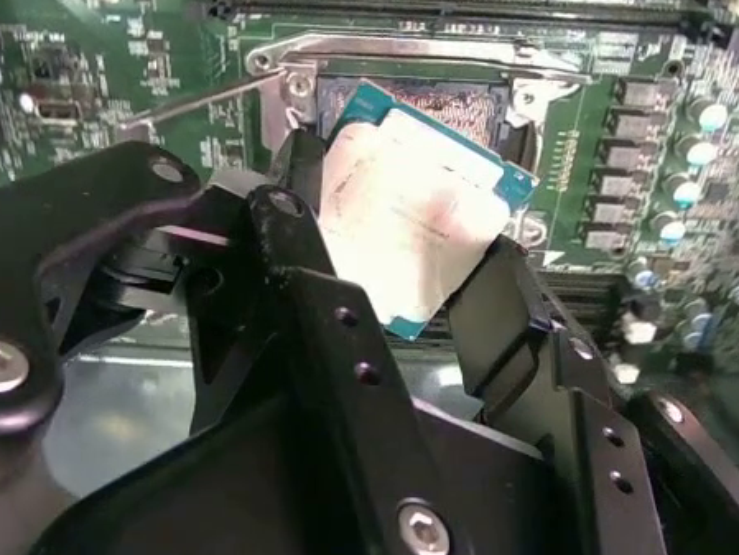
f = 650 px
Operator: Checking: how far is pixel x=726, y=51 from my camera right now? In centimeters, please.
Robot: 17.6 cm from the camera.
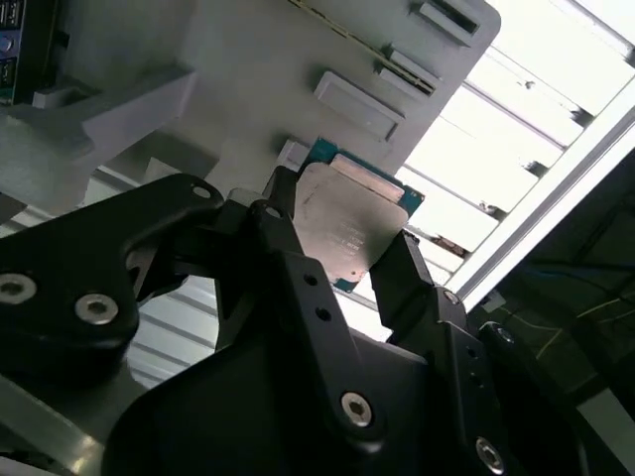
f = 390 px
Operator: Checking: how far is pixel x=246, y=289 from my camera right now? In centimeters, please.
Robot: 10.1 cm from the camera.
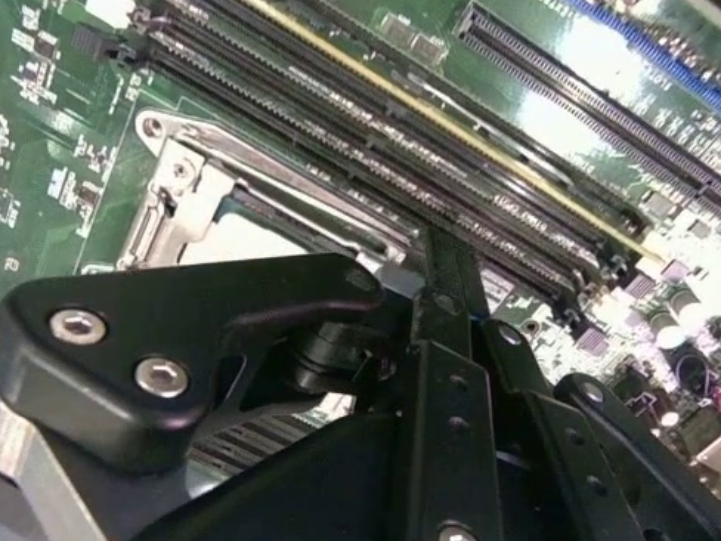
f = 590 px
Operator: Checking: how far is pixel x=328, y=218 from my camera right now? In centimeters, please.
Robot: 17.3 cm from the camera.
